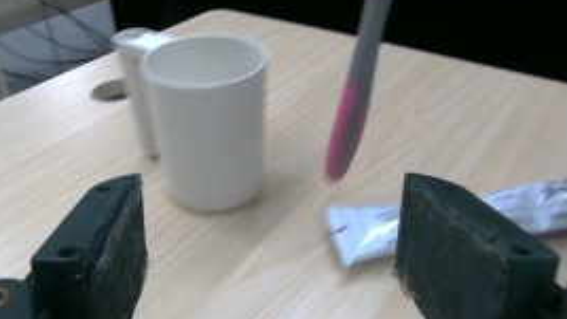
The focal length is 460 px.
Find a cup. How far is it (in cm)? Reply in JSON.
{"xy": [197, 140], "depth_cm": 26.7}
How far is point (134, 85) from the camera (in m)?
0.319
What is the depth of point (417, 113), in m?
0.391
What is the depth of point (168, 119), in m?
0.266
